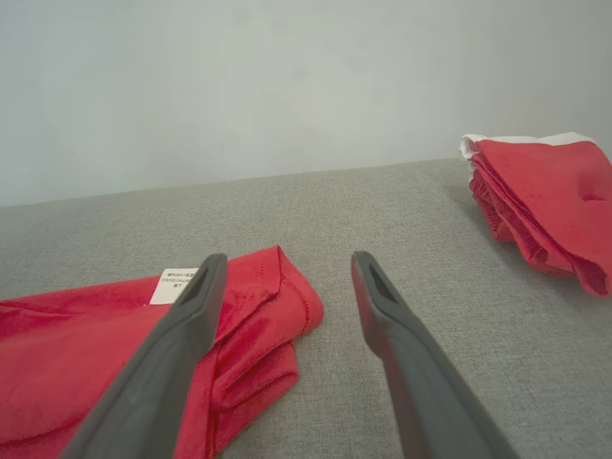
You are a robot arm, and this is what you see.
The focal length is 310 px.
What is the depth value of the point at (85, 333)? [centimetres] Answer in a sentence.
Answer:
Along the camera's viewing axis, the point at (85, 333) is 15.9 centimetres out.
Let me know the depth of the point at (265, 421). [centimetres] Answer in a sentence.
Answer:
Looking through the camera, the point at (265, 421) is about 14.3 centimetres away.
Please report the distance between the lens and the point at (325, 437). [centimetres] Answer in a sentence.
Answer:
The point at (325, 437) is at a depth of 13.6 centimetres.
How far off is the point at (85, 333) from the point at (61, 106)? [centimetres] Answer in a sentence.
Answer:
A string stretched from the point at (61, 106) to the point at (85, 333) would measure 48.8 centimetres.
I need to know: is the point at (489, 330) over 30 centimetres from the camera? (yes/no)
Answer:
No
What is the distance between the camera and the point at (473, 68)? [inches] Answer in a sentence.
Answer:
The z-distance from the camera to the point at (473, 68) is 18.4 inches.
